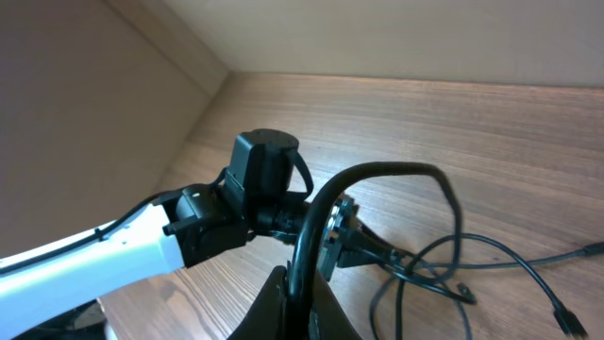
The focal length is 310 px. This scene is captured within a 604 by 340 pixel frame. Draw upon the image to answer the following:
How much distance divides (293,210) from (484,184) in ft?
0.984

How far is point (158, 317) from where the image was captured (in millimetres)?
678

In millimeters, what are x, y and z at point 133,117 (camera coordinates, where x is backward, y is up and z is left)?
(-860, 146, 467)

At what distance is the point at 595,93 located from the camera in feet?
1.408

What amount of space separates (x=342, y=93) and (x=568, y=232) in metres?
0.473

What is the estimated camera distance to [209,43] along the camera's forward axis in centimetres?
92.9

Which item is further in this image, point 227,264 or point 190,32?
point 190,32

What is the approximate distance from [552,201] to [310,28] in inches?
20.22

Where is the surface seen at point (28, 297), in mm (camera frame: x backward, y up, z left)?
(-240, -101, 213)

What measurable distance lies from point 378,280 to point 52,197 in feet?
2.670

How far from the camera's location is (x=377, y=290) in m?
0.461

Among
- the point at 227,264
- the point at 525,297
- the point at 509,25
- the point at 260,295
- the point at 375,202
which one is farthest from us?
the point at 227,264

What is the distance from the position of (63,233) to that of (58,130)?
27.4 centimetres

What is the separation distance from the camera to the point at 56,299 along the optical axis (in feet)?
0.828

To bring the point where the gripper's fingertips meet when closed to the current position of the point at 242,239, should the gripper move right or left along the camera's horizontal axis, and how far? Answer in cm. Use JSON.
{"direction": "left", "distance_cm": 6.1}

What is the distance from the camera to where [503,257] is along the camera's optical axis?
397 millimetres

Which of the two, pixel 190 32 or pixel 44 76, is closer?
pixel 44 76

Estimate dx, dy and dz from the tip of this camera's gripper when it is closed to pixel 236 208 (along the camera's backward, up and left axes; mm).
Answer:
(-233, -7, 67)

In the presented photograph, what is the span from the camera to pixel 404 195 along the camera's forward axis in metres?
0.508

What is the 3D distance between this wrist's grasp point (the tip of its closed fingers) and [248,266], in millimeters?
547

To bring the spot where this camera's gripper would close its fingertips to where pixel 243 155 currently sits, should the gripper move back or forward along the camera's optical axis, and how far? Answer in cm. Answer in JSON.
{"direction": "forward", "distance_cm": 22.5}

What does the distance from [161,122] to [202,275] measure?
19.43 inches

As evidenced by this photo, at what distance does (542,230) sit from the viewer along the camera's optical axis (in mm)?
389

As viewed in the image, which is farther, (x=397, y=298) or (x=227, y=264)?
(x=227, y=264)

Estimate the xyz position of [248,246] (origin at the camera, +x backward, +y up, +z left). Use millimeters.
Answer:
(-634, -161, 104)

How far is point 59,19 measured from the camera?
27.62 inches

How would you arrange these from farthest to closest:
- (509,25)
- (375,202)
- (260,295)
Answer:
1. (375,202)
2. (509,25)
3. (260,295)
